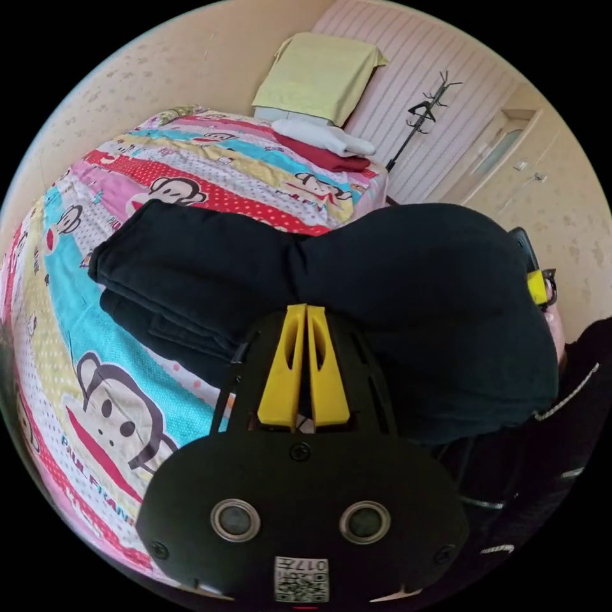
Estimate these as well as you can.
### Could you estimate how far the point at (x=183, y=442) is from the camera (centimeters)?
10.9 cm from the camera.

### Need depth of the point at (x=268, y=401) from the camera. Give it in centimeters.
6.6 cm, roughly.

### When you look at this photo, can you tell me which of the two, the point at (x=213, y=394) or the point at (x=362, y=371), is positioned farther away from the camera that took it?
The point at (x=213, y=394) is deeper.

